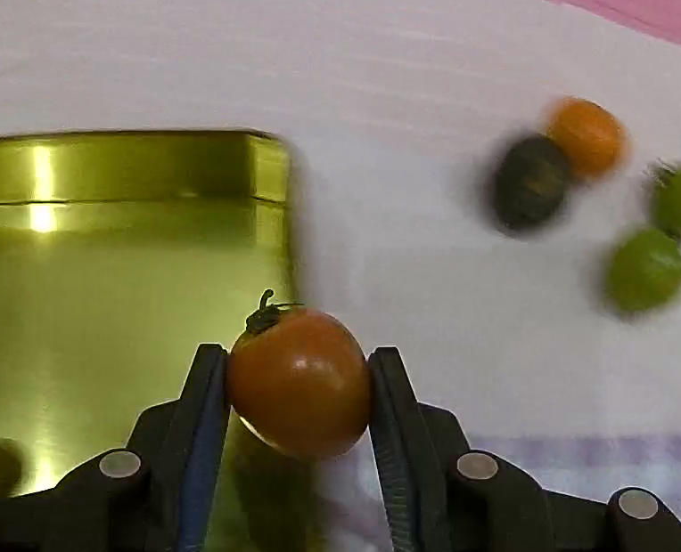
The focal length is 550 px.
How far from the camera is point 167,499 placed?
73mm

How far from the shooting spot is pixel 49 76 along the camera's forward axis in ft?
0.71

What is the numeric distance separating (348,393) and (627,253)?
15.0 cm

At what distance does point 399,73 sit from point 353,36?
0.099 feet

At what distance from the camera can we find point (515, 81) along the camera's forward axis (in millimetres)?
251

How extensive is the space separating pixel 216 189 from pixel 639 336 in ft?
0.61

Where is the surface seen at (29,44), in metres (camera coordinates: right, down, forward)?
(-0.152, -0.111, 0.220)

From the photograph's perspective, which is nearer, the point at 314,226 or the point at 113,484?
the point at 113,484

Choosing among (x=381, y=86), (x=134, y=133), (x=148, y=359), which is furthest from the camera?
(x=381, y=86)

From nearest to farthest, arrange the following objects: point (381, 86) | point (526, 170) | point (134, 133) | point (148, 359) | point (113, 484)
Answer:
point (113, 484) < point (134, 133) < point (148, 359) < point (526, 170) < point (381, 86)

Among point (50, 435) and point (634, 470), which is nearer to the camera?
point (50, 435)

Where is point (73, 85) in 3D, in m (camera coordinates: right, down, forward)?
(-0.120, -0.085, 0.215)

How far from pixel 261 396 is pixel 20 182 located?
0.13 meters

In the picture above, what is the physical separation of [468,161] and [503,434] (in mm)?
115

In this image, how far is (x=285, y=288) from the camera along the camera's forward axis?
0.640ft

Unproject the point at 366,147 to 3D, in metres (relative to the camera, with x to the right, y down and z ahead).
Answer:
(0.011, -0.053, 0.225)

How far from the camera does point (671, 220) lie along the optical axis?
222 mm

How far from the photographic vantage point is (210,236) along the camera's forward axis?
19.8 centimetres

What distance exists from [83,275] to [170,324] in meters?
0.04

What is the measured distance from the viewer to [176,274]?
0.627 feet

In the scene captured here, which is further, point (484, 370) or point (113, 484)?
point (484, 370)

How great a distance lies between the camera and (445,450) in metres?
0.08

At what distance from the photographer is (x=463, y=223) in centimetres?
21.9
